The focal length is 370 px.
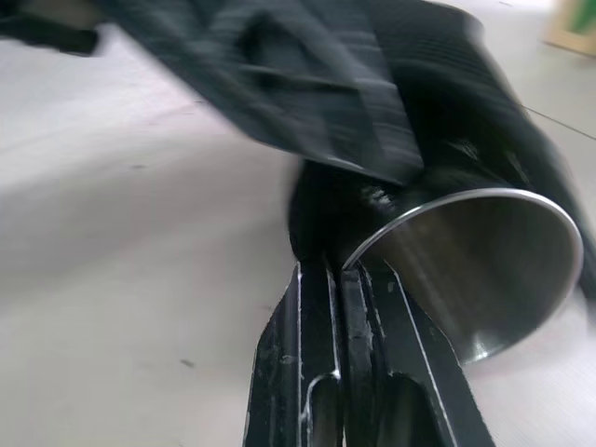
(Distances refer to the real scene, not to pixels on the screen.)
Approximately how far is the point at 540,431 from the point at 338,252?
0.242ft

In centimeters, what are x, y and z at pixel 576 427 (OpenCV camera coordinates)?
(7.3, 5.3, 9.5)

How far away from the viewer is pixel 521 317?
101mm

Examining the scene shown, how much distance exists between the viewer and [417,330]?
0.211ft

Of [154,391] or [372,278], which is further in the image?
[154,391]

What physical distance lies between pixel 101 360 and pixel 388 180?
99 mm

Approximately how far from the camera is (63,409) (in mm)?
101

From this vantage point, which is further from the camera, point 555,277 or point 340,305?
point 555,277

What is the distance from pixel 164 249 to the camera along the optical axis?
143 mm

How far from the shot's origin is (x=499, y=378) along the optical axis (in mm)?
100

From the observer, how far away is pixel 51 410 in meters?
0.101

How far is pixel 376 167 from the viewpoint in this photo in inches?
2.79

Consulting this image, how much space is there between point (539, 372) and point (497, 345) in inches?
0.54

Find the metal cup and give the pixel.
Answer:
(484, 270)

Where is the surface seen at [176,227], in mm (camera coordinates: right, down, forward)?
(-49, 1, 151)

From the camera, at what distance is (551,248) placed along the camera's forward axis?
0.290ft

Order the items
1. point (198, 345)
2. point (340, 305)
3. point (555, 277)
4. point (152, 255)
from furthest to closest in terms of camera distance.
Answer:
1. point (152, 255)
2. point (198, 345)
3. point (555, 277)
4. point (340, 305)

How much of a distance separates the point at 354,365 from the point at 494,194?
0.150 ft
